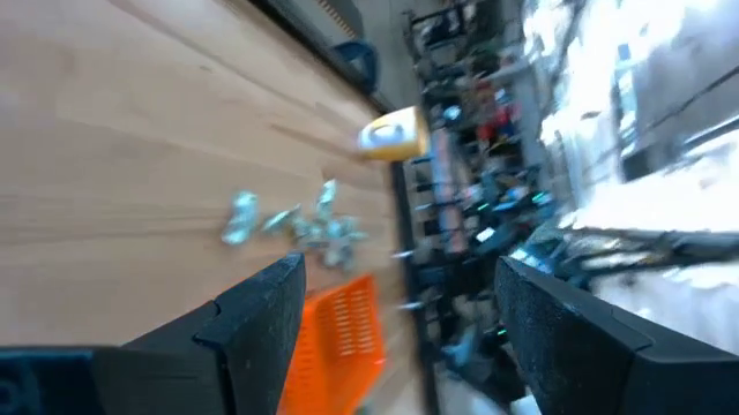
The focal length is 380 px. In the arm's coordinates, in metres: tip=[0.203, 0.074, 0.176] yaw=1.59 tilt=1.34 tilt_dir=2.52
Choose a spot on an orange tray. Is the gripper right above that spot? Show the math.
Orange tray: at (337, 362)
Where the gripper would land: (5, 334)
Gap right in the picture ≈ 0.322 m
Gap up in the picture ≈ 0.036 m, ignoring height (the point only appears below the landing spot because of the viewpoint)
Picture right, in the arm's axes = (cos(yaw), sin(yaw)) = (cos(1.59), sin(1.59)) = (-0.019, 1.000)
Picture up, in the arm's axes = (-sin(yaw), cos(yaw)) = (-1.000, -0.019)
Move = gap right × picture right + gap up × picture up = 0.322 × (-0.019, 1.000) + 0.036 × (-1.000, -0.019) = (-0.042, 0.321) m
Goal = tip + move = (0.203, 0.074) + (-0.042, 0.321) = (0.161, 0.395) m
Length of the move = √((-0.042)² + 0.321²) = 0.324 m
Lined up (within 0.02 m)? 0.324 ≥ 0.02, so no
